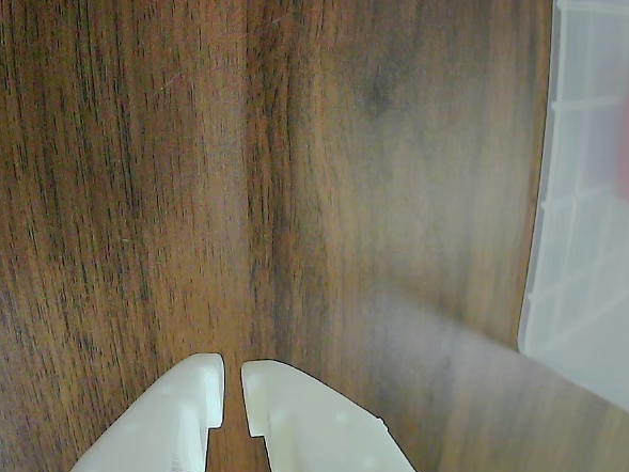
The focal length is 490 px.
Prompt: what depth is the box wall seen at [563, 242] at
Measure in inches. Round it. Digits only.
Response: 11

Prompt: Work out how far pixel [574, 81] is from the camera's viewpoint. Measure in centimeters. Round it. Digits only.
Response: 24

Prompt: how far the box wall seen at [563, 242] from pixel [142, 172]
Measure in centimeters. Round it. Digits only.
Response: 24

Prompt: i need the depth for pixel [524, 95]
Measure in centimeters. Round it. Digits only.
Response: 23

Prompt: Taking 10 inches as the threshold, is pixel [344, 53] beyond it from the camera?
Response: No.

